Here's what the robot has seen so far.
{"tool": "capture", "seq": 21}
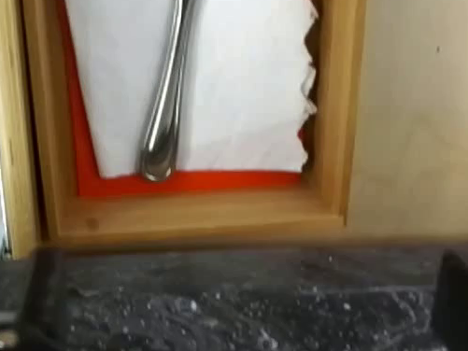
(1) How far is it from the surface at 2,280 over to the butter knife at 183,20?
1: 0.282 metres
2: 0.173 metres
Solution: 2
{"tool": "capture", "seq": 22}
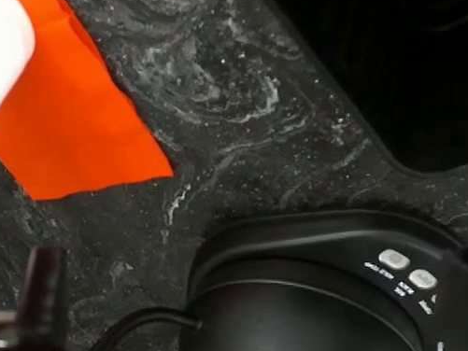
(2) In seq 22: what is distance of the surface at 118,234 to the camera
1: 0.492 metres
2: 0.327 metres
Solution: 1
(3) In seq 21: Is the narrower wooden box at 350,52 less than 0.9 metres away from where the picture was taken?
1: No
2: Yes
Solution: 2
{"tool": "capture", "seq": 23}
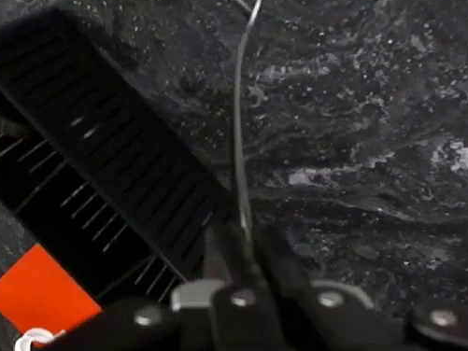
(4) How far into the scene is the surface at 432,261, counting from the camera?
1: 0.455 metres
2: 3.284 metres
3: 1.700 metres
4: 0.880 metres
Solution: 1
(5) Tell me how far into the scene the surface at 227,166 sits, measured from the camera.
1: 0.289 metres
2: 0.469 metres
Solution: 2
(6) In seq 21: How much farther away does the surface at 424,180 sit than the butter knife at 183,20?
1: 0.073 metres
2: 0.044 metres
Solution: 1
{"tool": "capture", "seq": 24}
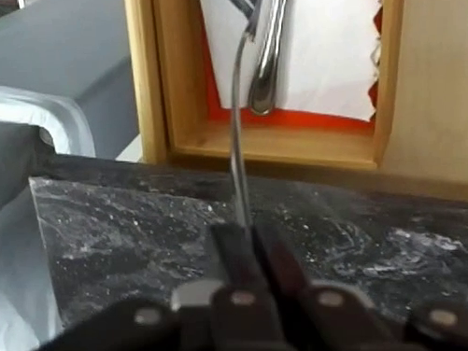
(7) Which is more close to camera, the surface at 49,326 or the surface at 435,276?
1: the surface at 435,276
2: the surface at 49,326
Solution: 1
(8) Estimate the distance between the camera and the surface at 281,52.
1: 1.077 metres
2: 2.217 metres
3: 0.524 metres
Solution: 3
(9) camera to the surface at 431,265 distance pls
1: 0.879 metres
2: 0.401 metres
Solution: 2
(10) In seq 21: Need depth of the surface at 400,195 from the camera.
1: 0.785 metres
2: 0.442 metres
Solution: 2
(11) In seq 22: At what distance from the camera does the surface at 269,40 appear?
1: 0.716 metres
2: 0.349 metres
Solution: 2
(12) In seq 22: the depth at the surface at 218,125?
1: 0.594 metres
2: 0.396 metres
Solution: 2
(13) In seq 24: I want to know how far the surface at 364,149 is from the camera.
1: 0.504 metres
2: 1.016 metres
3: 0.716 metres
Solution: 1
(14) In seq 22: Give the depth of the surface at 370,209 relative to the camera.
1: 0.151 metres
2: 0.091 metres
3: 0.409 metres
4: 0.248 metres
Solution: 3
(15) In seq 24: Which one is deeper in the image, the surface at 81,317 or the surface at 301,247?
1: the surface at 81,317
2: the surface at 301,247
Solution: 1
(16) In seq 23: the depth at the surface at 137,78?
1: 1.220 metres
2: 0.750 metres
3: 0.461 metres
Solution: 3
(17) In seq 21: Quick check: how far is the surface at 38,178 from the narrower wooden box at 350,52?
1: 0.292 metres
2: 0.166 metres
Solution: 2
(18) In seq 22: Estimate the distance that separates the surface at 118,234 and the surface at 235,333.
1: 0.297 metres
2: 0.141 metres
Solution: 2
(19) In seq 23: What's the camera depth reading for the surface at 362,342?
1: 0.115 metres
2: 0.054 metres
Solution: 1
